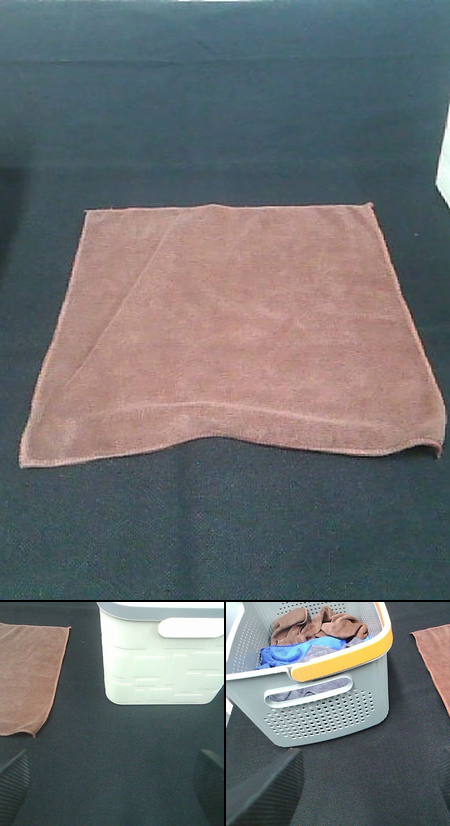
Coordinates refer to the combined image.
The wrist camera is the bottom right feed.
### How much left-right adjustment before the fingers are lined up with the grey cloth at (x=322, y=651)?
left by 0.091 metres

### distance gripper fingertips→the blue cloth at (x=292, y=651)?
0.422 metres

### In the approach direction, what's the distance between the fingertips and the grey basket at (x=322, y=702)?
0.217 metres

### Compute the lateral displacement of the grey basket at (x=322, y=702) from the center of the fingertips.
left by 0.067 metres

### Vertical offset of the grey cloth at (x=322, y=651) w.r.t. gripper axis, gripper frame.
up by 0.007 metres

